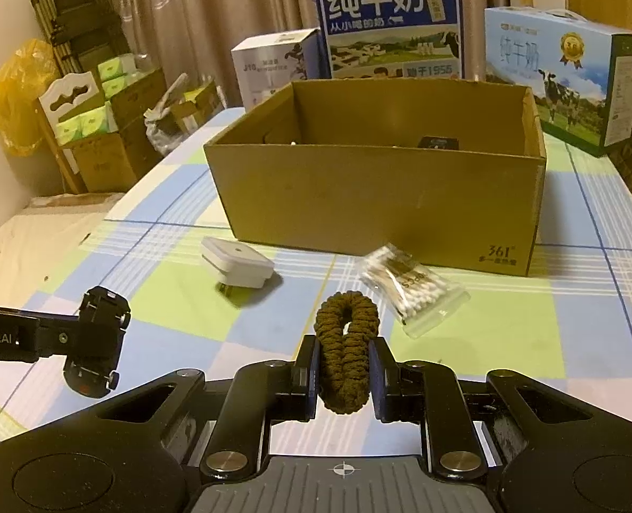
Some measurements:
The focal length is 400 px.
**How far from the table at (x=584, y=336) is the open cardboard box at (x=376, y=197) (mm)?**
224 millimetres

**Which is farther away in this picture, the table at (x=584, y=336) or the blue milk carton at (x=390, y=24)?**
The blue milk carton

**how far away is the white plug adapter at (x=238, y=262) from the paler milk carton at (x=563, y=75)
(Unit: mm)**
547 millimetres

